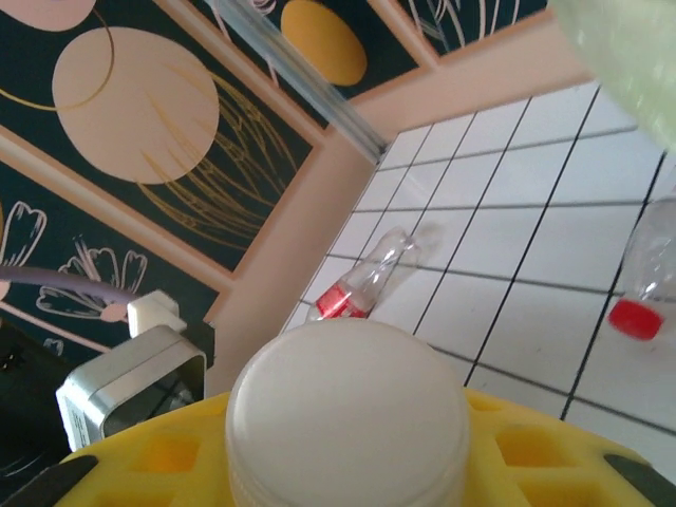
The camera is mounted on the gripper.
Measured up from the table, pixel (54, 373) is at 0.334 m.
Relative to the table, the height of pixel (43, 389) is 0.335 m.
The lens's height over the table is 0.365 m.
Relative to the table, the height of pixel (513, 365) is 0.000 m.
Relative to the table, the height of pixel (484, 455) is 0.301 m.
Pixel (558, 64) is 0.034 m above the table.
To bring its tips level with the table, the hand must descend 0.301 m.
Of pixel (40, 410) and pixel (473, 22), pixel (473, 22) is lower.
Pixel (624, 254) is 0.000 m above the table.
